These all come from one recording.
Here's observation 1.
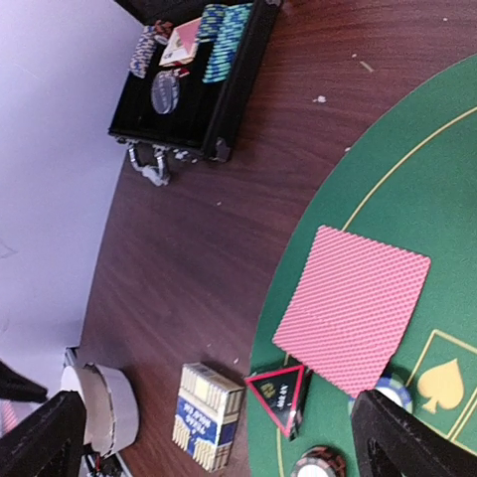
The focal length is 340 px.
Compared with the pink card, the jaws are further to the left in the image.
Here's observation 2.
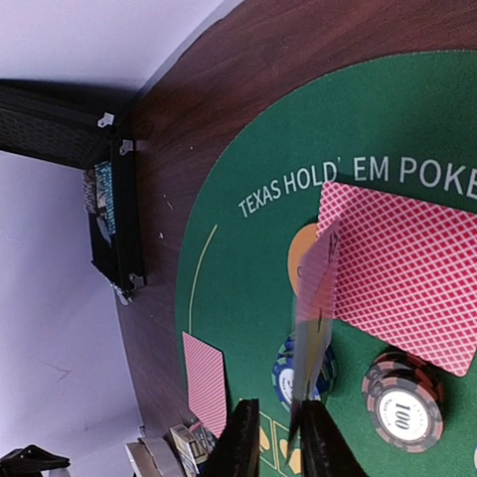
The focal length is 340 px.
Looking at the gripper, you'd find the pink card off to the right in this shot.
